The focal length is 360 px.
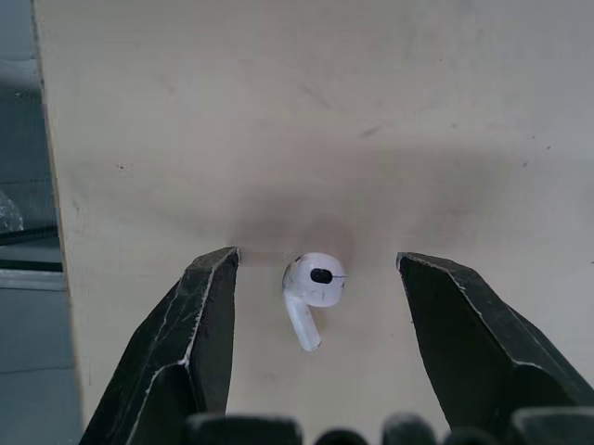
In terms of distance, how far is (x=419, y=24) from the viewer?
94 mm

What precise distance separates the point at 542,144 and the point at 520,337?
67 mm

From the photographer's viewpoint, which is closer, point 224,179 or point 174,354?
point 174,354

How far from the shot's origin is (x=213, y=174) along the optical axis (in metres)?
0.10

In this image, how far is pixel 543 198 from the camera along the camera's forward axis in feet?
0.35

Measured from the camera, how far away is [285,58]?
93mm

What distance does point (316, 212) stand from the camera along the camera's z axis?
4.05 inches

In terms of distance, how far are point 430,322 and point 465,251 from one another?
31 millimetres

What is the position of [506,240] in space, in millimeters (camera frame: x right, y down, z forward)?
(63, 5, 109)

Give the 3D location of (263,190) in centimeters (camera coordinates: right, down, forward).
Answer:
(-1.0, -0.9, 10.1)

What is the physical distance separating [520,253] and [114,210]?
0.394 ft

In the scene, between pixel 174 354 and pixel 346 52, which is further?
pixel 346 52

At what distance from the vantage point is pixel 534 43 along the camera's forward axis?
0.10 meters

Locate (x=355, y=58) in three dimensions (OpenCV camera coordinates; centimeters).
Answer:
(1.5, -4.3, 9.5)

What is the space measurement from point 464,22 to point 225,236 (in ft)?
0.28

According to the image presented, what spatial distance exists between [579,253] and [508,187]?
34 mm

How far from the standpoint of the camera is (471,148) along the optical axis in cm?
10.2

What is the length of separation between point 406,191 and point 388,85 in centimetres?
2.9

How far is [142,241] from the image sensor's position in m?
0.10

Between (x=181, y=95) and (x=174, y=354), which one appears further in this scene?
(x=181, y=95)

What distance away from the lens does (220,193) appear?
0.10 meters
